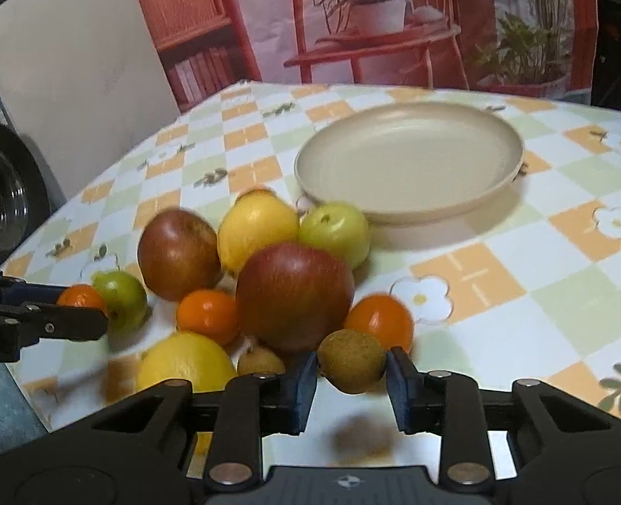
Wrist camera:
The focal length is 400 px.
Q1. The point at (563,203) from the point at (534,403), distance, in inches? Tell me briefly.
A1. Straight-line distance, the point at (563,203) to the point at (534,403): 9.9in.

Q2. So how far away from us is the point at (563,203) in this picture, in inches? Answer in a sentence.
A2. The camera sees the point at (563,203) at a depth of 10.5in.

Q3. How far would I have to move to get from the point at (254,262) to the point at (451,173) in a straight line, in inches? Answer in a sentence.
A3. Measured in 3D, the distance from the point at (254,262) to the point at (451,173) is 7.7in.

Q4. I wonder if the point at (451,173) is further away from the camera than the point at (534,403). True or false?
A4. True.

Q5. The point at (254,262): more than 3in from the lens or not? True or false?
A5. True.

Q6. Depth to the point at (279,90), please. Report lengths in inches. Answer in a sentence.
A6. Relative to the camera, the point at (279,90) sits at a depth of 24.1in.

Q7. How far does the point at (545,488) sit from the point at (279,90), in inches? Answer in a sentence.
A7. The point at (545,488) lies at a distance from the point at (279,90) of about 25.4in.

